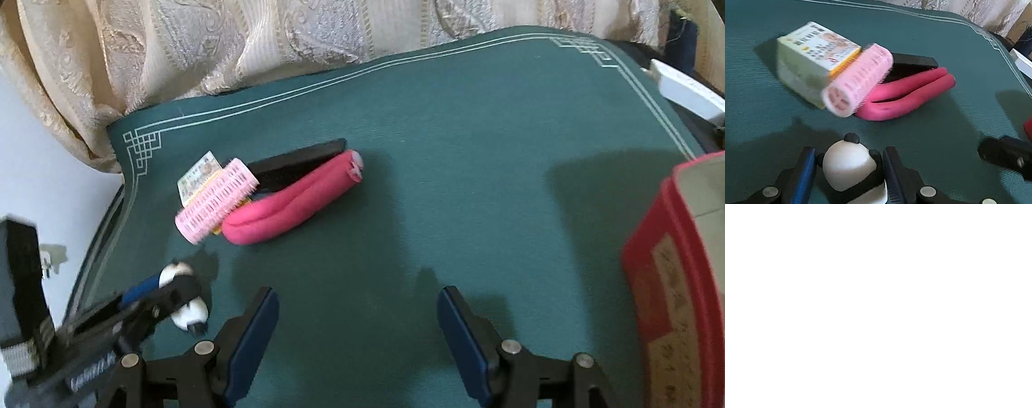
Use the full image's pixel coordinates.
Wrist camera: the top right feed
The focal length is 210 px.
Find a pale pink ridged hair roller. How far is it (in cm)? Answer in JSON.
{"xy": [857, 81], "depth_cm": 14.1}
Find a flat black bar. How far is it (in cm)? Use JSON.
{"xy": [914, 63], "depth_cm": 20.7}
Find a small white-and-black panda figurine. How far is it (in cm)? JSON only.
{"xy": [854, 182], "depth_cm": 10.5}
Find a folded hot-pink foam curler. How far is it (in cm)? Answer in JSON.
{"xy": [909, 98], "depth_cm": 18.6}
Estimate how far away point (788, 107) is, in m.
0.165
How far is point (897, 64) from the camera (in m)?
0.200
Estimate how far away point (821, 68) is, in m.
0.143
